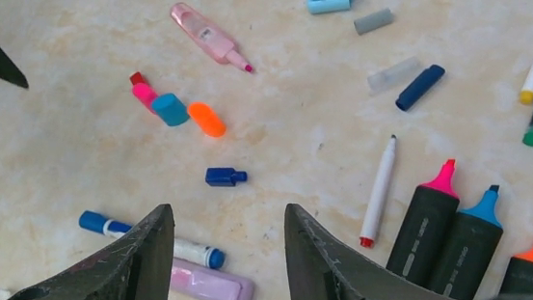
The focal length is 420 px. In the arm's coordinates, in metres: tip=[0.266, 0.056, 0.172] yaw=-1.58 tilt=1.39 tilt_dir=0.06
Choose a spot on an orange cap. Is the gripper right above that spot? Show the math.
Orange cap: pixel (199, 111)
Where the gripper would land: (315, 297)
Offset right in the image ≈ -0.079 m
Offset up in the image ≈ 0.151 m
Image right, in the arm's axes = (cos(yaw), sin(yaw)) = (cos(-1.58), sin(-1.58)) = (-0.009, -1.000)
Image up, in the arm's axes = (-sin(yaw), cos(yaw)) = (1.000, -0.009)
Move = offset right × image right + offset up × image up = -0.079 × (-0.009, -1.000) + 0.151 × (1.000, -0.009) = (0.152, 0.078) m
Goal = tip + move = (0.266, 0.056) + (0.152, 0.078) = (0.418, 0.134) m
Distance to move = √(0.152² + 0.078²) = 0.171 m
Lined up (within 0.02 m)? 0.171 ≥ 0.02, so no
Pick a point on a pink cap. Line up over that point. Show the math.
Pink cap: pixel (146, 95)
Where the gripper would land: (315, 297)
Offset right in the image ≈ -0.137 m
Offset up in the image ≈ 0.183 m
Image right, in the arm's axes = (cos(yaw), sin(yaw)) = (cos(-1.58), sin(-1.58)) = (-0.009, -1.000)
Image up, in the arm's axes = (-sin(yaw), cos(yaw)) = (1.000, -0.009)
Move = offset right × image right + offset up × image up = -0.137 × (-0.009, -1.000) + 0.183 × (1.000, -0.009) = (0.184, 0.135) m
Goal = tip + move = (0.266, 0.056) + (0.184, 0.135) = (0.450, 0.191) m
Distance to move = √(0.184² + 0.135²) = 0.228 m
Lined up to begin with (within 0.02 m)? 0.228 ≥ 0.02, so no
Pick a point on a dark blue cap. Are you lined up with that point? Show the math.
Dark blue cap: pixel (429, 76)
Where the gripper would land: (315, 297)
Offset right in the image ≈ 0.103 m
Offset up in the image ≈ 0.152 m
Image right, in the arm's axes = (cos(yaw), sin(yaw)) = (cos(-1.58), sin(-1.58)) = (-0.009, -1.000)
Image up, in the arm's axes = (-sin(yaw), cos(yaw)) = (1.000, -0.009)
Move = offset right × image right + offset up × image up = 0.103 × (-0.009, -1.000) + 0.152 × (1.000, -0.009) = (0.151, -0.104) m
Goal = tip + move = (0.266, 0.056) + (0.151, -0.104) = (0.417, -0.048) m
Distance to move = √(0.151² + (-0.104)²) = 0.183 m
Lined up (within 0.02 m)? 0.183 ≥ 0.02, so no
